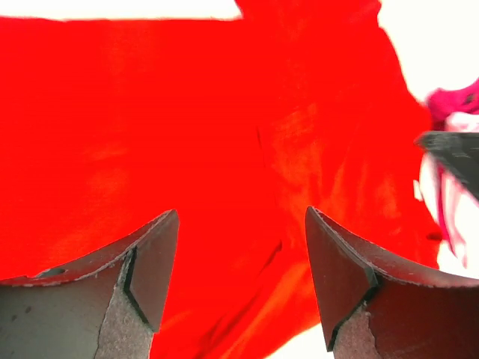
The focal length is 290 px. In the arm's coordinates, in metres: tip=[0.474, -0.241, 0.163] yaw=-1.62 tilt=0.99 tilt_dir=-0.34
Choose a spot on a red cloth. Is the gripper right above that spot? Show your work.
Red cloth: pixel (275, 112)
Where the gripper would land: (181, 207)
Offset right in the image ≈ 0.101 m
Offset up in the image ≈ 0.101 m
Image right, in the arm's axes = (cos(yaw), sin(yaw)) = (cos(-1.62), sin(-1.62)) = (-0.049, -0.999)
Image up, in the arm's axes = (-sin(yaw), cos(yaw)) = (0.999, -0.049)
Move = offset right × image right + offset up × image up = 0.101 × (-0.049, -0.999) + 0.101 × (0.999, -0.049) = (0.096, -0.106) m
Target = tip + move = (0.474, -0.241) + (0.096, -0.106) = (0.570, -0.347) m
Distance to move = √(0.096² + (-0.106)²) = 0.143 m
Lined up (within 0.02 m)? 0.143 ≥ 0.02, so no
